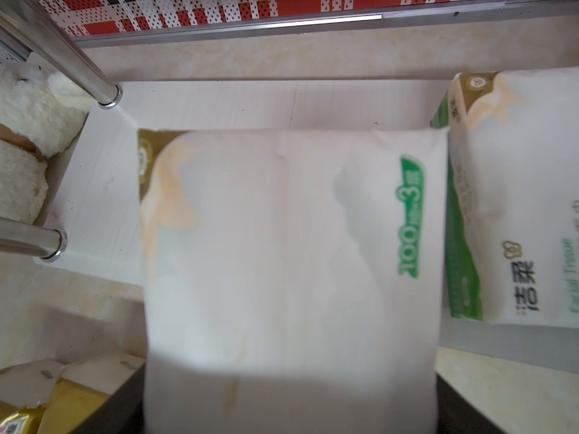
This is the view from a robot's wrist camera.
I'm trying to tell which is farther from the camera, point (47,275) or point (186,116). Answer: point (47,275)
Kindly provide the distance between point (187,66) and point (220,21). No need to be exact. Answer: 117 millimetres
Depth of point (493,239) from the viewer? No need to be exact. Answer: 128 millimetres
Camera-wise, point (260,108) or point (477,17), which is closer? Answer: point (260,108)
